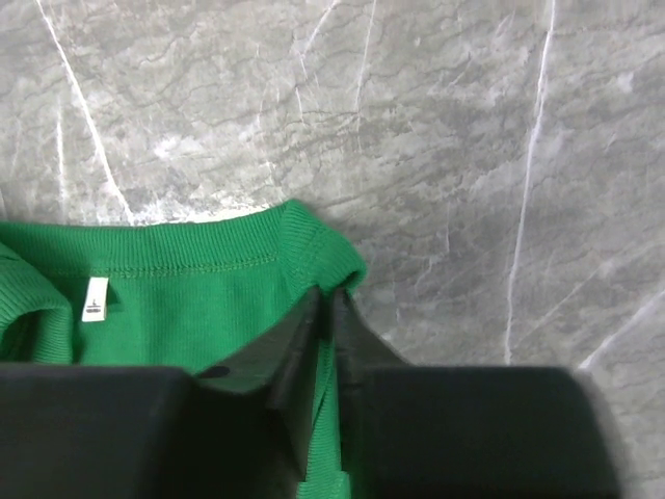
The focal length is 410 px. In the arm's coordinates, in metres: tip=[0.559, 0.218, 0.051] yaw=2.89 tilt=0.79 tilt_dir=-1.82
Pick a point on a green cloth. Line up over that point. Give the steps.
Green cloth: pixel (197, 290)
Going straight down, the gripper lands at: (325, 298)
Gap right in the picture ≈ -0.056 m
Gap up in the picture ≈ -0.002 m
Picture right, in the arm's axes = (cos(yaw), sin(yaw)) = (cos(2.89), sin(2.89)) = (-0.969, 0.249)
Picture up, in the arm's axes = (-sin(yaw), cos(yaw)) = (-0.249, -0.969)
Move = gap right × picture right + gap up × picture up = -0.056 × (-0.969, 0.249) + (-0.002) × (-0.249, -0.969) = (0.055, -0.012) m
New position = tip + move = (0.559, 0.218) + (0.055, -0.012) = (0.614, 0.206) m
Length of the move = √(0.055² + (-0.012)²) = 0.056 m
Lined up before the move (within 0.02 m)? 0.056 ≥ 0.02, so no
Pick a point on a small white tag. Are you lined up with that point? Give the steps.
Small white tag: pixel (96, 298)
Going straight down, the gripper lands at: (325, 298)
Gap right in the picture ≈ -0.097 m
Gap up in the picture ≈ -0.004 m
Picture right, in the arm's axes = (cos(yaw), sin(yaw)) = (cos(2.89), sin(2.89)) = (-0.969, 0.249)
Picture up, in the arm's axes = (-sin(yaw), cos(yaw)) = (-0.249, -0.969)
Move = gap right × picture right + gap up × picture up = -0.097 × (-0.969, 0.249) + (-0.004) × (-0.249, -0.969) = (0.095, -0.020) m
New position = tip + move = (0.559, 0.218) + (0.095, -0.020) = (0.654, 0.198) m
Length of the move = √(0.095² + (-0.020)²) = 0.097 m
Lined up (within 0.02 m)? 0.097 ≥ 0.02, so no
